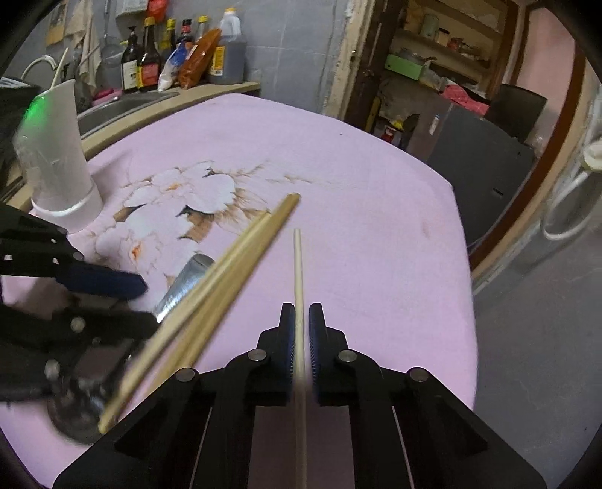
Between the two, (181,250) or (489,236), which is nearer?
(181,250)

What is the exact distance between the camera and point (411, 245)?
0.18 meters

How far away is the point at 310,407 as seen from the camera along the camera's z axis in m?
0.10

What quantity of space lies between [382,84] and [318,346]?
6.233ft

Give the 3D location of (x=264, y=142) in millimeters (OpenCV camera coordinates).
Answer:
(-42, -133, 259)

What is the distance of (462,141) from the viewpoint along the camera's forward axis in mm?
688

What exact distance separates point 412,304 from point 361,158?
0.656ft

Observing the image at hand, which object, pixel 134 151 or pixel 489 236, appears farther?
pixel 489 236

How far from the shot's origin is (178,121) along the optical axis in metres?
0.29

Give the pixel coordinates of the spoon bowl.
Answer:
(70, 413)

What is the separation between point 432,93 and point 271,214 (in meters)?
1.83

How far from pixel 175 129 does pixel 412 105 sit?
1.77 metres

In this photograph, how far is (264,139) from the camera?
10.34 inches

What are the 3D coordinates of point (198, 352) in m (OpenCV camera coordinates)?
(-0.053, 0.054, 0.107)

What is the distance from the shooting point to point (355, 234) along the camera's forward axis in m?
0.18

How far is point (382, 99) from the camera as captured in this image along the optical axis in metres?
1.42

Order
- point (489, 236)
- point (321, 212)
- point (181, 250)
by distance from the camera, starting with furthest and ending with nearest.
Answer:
point (489, 236) > point (321, 212) > point (181, 250)

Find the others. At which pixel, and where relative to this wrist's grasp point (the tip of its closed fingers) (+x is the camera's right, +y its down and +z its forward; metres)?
(234, 263), offset (-0.043, -0.028, 0.018)

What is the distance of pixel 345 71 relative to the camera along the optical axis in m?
0.46
